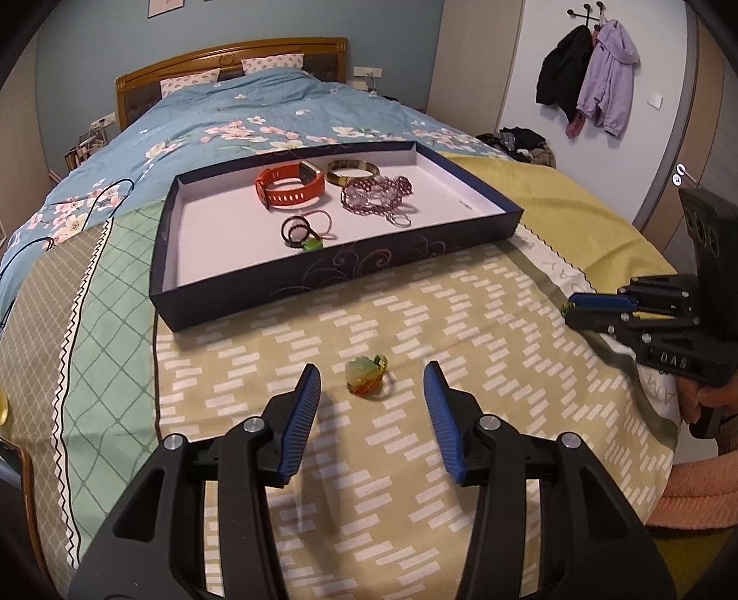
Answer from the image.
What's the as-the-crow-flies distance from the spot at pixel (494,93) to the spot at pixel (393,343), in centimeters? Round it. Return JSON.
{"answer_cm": 224}
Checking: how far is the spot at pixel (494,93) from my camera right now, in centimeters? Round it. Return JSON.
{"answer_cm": 154}
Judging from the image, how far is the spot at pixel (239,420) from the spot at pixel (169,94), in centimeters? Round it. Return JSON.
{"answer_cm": 215}
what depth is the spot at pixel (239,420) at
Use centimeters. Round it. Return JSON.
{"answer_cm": 11}
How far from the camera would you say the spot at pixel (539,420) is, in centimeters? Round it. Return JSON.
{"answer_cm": 13}
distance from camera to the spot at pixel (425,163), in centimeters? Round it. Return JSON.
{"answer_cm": 33}
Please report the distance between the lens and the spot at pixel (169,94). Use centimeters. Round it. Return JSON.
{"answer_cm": 113}
